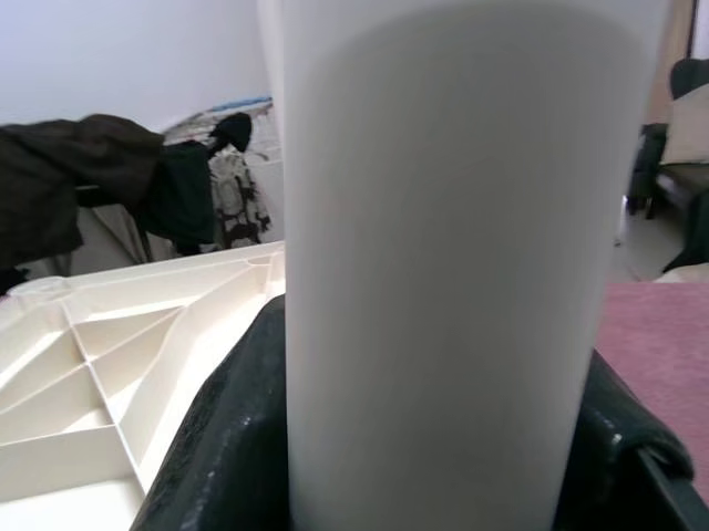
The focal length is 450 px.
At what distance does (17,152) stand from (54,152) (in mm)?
60

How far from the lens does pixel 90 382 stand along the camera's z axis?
321mm

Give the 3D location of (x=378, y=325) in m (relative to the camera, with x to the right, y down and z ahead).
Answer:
(0.003, 0.009, 0.064)

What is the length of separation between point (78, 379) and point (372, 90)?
0.343m

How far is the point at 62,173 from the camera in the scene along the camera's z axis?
894 millimetres

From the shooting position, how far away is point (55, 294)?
1.680ft

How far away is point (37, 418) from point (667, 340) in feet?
1.408

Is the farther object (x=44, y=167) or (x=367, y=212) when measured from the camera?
(x=44, y=167)

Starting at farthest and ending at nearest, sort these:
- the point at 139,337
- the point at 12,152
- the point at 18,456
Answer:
the point at 12,152 → the point at 139,337 → the point at 18,456

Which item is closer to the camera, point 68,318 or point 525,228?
point 525,228

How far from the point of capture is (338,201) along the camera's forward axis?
63 millimetres

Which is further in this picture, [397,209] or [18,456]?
[18,456]

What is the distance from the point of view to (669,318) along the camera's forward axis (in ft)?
1.082

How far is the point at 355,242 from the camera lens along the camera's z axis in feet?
0.209

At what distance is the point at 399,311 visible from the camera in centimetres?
6.4

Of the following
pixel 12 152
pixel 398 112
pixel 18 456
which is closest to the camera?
pixel 398 112

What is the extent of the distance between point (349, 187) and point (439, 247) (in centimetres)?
1.5

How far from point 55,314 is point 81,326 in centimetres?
9.6

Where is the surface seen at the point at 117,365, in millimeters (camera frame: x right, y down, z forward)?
(-182, 80, 337)

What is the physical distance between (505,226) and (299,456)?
4.2 cm

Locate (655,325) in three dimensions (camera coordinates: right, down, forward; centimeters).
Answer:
(21.7, 4.7, 32.4)

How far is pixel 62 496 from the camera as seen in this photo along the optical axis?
0.796 feet

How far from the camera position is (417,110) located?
0.186ft
